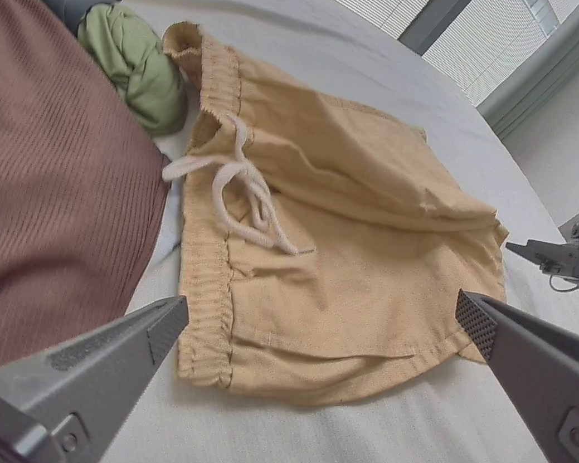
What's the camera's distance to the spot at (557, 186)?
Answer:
I'd estimate 142.7 cm.
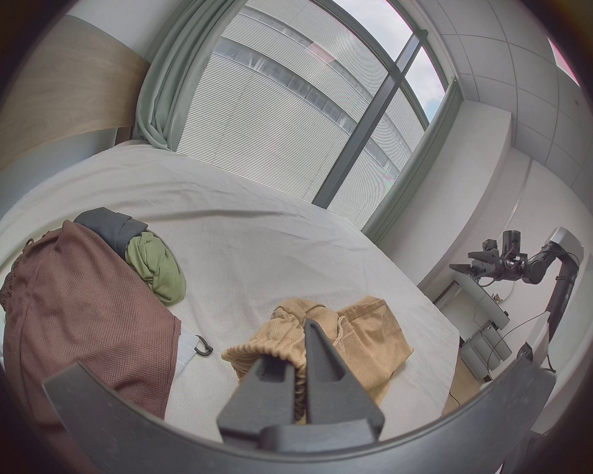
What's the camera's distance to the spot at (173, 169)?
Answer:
I'd estimate 57.4 cm.
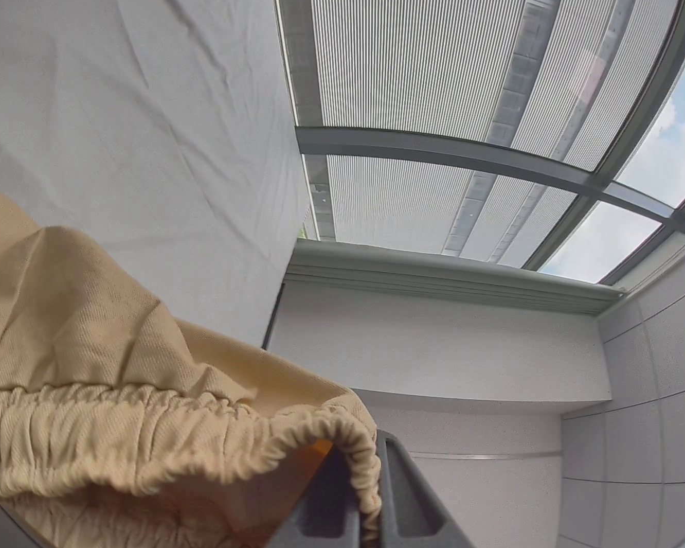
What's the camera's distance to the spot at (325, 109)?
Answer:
I'd estimate 117.5 cm.
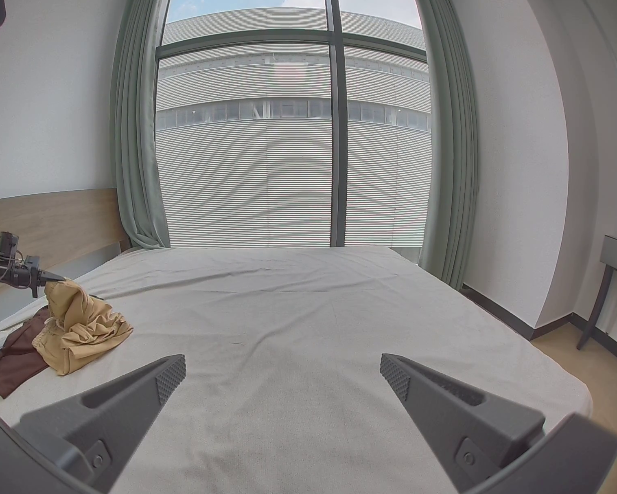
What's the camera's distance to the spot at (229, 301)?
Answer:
I'd estimate 71.1 cm.
